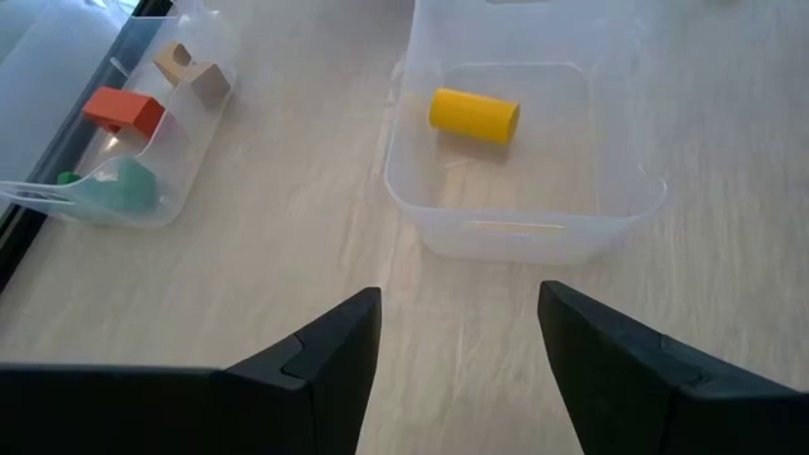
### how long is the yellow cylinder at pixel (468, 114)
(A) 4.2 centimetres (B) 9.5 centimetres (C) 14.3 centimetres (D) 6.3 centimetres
(D) 6.3 centimetres

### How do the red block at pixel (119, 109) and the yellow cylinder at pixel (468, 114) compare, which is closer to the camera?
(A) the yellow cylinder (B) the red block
(A) the yellow cylinder

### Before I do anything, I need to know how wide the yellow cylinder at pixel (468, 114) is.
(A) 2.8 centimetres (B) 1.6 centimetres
(A) 2.8 centimetres

